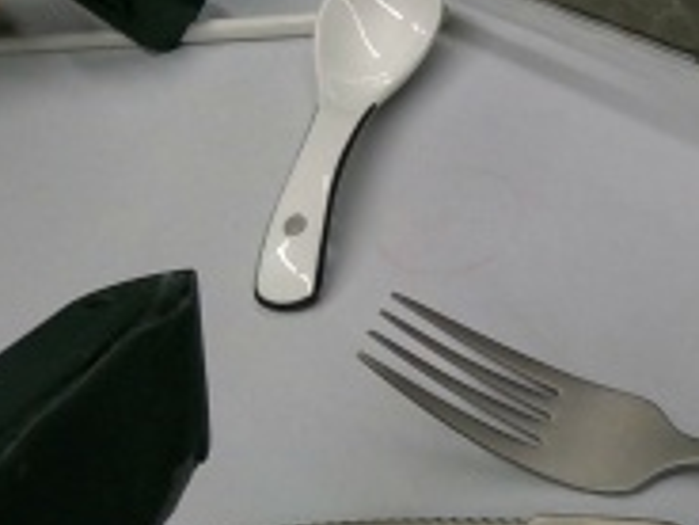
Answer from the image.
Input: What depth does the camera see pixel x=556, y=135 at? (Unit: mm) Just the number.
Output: 223
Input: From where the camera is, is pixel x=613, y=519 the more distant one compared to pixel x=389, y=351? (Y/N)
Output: N.
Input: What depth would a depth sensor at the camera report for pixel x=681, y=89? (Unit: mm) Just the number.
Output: 221
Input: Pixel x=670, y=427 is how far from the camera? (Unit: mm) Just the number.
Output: 152
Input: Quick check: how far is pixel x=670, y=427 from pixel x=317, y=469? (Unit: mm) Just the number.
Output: 72
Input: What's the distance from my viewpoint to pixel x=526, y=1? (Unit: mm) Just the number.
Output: 275
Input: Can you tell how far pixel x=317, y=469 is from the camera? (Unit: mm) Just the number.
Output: 175
